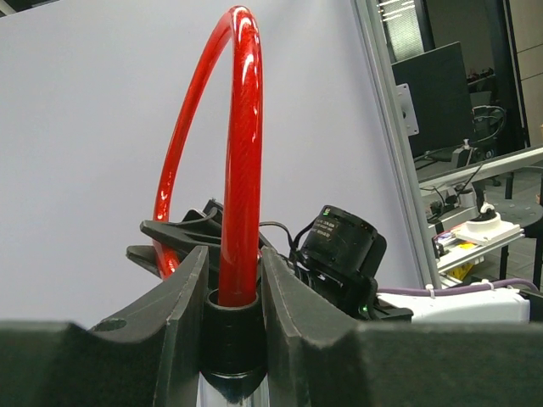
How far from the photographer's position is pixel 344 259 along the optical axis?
343mm

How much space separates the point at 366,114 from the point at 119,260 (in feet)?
1.737

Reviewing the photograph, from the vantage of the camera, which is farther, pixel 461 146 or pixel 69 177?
pixel 461 146

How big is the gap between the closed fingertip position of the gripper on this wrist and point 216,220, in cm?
15.9

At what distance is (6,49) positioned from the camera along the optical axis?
51.4 cm

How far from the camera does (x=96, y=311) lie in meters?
0.623

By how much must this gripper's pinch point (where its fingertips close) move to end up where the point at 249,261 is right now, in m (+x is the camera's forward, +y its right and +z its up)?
(-0.025, 0.007, 0.001)

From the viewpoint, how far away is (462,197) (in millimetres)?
937

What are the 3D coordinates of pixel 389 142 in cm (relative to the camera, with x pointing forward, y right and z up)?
(73.1, 22.6, 11.8)

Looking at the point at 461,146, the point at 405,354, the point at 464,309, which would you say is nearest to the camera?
the point at 405,354

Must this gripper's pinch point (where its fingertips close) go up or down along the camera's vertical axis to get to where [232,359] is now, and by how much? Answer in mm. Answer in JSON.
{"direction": "down", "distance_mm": 29}

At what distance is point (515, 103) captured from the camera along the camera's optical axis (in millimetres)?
4434

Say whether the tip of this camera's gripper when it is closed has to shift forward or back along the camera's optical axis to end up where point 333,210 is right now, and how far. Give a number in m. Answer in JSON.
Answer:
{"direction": "forward", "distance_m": 0.210}

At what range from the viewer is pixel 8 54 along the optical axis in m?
0.516

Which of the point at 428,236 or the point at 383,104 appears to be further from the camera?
the point at 428,236

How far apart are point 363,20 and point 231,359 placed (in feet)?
2.219

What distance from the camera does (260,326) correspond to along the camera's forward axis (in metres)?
0.119

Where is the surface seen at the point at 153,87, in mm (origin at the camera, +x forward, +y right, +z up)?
(585, -195, 190)

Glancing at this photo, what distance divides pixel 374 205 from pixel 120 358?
0.740 m

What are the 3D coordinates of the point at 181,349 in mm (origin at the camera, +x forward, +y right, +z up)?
(75, -19, -31)

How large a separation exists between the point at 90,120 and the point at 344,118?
44.9 centimetres

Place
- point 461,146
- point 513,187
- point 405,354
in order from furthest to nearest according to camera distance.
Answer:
1. point 513,187
2. point 461,146
3. point 405,354

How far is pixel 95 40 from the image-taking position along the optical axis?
54.8 cm

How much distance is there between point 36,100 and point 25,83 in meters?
0.029

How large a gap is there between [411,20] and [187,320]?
16.183 feet

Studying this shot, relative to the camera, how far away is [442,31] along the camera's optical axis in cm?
425.1

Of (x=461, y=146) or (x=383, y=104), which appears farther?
(x=461, y=146)
